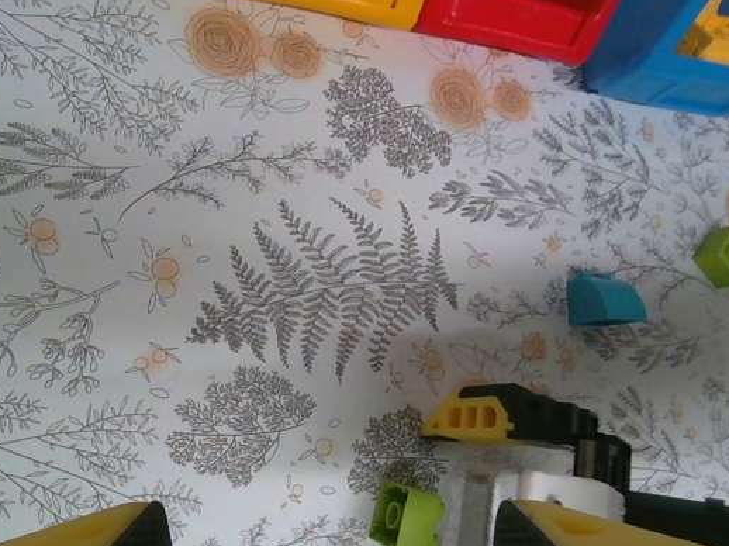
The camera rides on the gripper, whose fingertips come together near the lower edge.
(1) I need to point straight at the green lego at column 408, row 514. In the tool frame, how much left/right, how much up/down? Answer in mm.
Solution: right 40 millimetres, down 127 millimetres
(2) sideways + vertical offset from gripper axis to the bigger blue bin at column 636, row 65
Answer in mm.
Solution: right 186 millimetres, up 70 millimetres
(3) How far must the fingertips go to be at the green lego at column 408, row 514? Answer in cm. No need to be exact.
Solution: 19 centimetres
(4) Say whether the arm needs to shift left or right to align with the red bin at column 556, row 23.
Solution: right
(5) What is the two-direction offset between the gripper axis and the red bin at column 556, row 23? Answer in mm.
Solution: right 138 millimetres, up 93 millimetres
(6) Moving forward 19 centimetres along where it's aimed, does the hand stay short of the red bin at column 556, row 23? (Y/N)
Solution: Y
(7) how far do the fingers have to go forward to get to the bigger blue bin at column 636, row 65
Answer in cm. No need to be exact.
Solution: 29 centimetres
